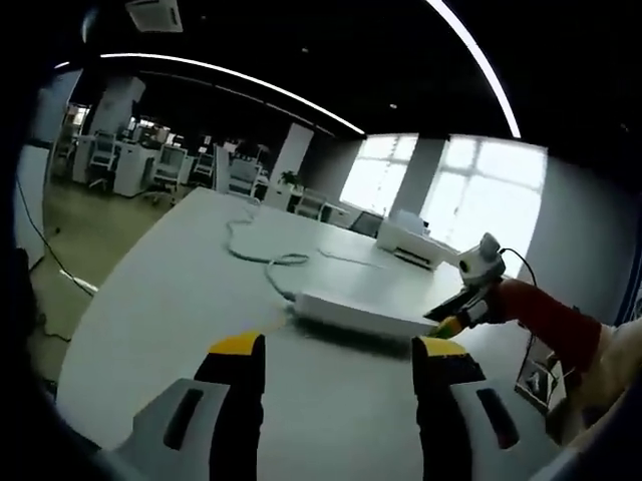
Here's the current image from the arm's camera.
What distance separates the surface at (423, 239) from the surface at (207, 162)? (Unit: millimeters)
5140 millimeters

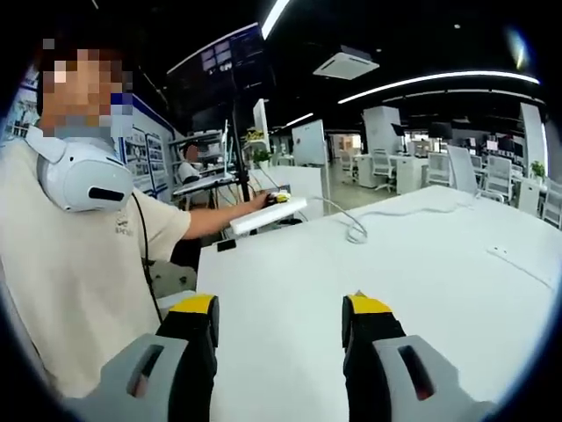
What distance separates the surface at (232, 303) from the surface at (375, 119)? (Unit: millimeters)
6671 millimeters

